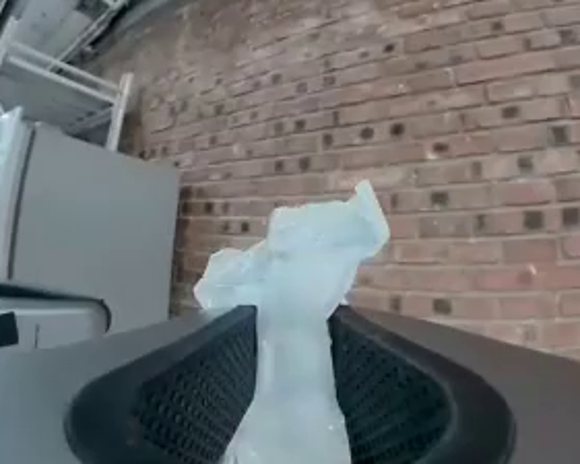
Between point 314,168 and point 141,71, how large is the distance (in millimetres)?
1184

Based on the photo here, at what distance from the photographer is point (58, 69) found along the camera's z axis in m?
1.067

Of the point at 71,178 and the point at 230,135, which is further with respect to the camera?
the point at 230,135

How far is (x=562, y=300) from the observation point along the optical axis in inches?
20.36

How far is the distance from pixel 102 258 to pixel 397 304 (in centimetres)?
75.2

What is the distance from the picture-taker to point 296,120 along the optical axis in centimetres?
85.8

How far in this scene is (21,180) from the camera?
1.910 ft

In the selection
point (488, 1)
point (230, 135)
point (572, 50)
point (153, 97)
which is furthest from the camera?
point (153, 97)

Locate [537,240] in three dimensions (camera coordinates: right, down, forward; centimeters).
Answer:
(50.3, 4.3, 54.4)

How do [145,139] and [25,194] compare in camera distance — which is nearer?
[25,194]

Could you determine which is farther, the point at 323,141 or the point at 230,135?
the point at 230,135

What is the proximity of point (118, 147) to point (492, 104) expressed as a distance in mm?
1554

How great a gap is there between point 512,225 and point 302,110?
62.2 cm

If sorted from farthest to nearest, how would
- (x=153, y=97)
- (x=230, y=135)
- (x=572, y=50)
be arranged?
1. (x=153, y=97)
2. (x=230, y=135)
3. (x=572, y=50)

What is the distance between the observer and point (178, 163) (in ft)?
3.709

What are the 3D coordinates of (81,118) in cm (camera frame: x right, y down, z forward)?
(-118.3, -57.4, 148.6)

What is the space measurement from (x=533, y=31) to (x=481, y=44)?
134 mm

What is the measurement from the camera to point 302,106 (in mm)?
848

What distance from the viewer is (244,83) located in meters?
0.974

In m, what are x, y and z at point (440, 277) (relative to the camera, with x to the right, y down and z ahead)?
(0.325, 0.110, 0.652)

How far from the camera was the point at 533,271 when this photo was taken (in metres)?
0.549

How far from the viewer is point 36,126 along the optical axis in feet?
1.946

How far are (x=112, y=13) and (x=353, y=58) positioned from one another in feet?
5.281
